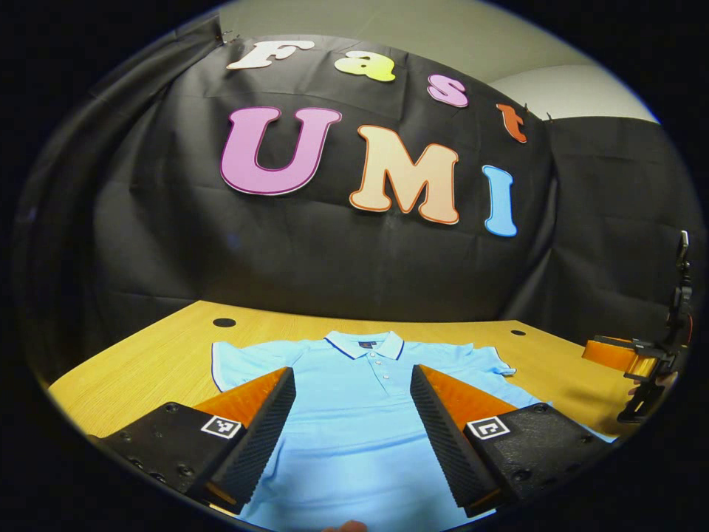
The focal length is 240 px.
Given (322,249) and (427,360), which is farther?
(322,249)

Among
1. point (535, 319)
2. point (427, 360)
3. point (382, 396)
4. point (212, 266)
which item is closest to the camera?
point (382, 396)

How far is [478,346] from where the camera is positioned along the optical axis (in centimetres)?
49.7

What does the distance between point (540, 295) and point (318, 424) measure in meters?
0.971

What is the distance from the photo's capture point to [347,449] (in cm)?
16.5

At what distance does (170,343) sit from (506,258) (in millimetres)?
948

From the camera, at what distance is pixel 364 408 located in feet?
0.827

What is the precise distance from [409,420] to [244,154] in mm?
733

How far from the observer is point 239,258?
58.0 centimetres

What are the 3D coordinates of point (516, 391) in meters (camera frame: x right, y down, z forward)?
(0.259, 0.225, 0.259)

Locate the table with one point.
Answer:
(142, 362)

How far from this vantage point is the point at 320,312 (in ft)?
2.092

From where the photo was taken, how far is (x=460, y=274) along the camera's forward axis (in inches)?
26.33

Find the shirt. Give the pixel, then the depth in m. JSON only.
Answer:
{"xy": [357, 428], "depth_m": 0.205}

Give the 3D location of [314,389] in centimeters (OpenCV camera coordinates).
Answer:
(-5.7, 19.9, 29.1)

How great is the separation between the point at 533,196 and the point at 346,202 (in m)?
0.717

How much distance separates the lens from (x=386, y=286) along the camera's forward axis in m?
0.645

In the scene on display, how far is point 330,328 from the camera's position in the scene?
56.3 centimetres

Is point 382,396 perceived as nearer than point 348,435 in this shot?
No
